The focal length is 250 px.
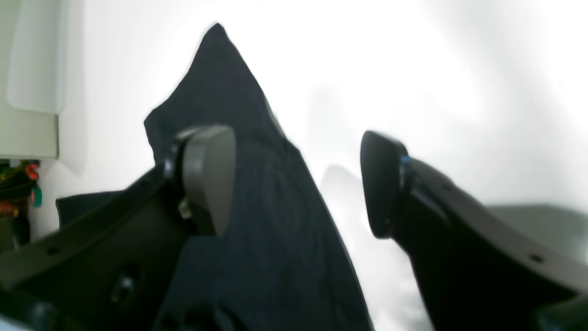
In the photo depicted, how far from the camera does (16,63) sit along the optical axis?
51.9 cm

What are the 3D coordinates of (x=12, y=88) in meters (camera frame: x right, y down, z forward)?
(-0.594, -0.162, 0.517)

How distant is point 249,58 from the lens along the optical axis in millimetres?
246

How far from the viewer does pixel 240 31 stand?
262 mm

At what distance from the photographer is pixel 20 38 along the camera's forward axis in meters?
0.52

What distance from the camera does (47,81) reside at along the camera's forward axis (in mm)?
561

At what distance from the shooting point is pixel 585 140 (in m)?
0.13

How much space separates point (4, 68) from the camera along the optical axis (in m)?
0.50

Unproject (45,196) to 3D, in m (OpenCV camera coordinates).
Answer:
(-0.643, 0.080, 0.642)

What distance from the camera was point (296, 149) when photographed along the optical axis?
0.21 metres

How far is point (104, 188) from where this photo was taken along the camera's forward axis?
1.457 ft

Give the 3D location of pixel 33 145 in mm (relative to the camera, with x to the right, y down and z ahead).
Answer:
(-576, -44, 548)
